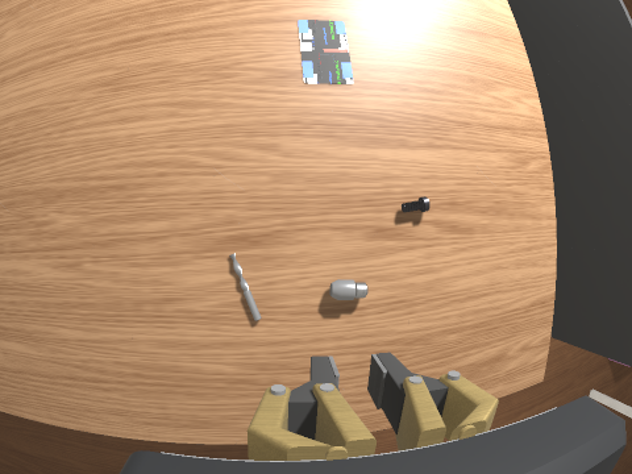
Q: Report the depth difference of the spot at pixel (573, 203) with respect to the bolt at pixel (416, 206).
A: 7.2 in
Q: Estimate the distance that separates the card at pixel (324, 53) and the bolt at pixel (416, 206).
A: 7.5 in
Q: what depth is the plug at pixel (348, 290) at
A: 11.9 in
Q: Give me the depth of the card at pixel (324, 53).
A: 12.4 in
